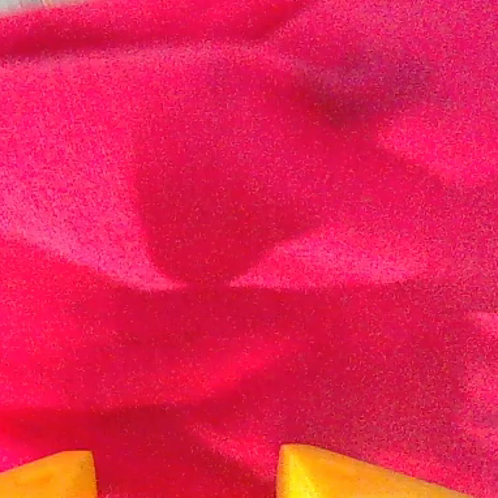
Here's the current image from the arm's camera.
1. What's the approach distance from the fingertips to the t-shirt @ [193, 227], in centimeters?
2.4 cm.
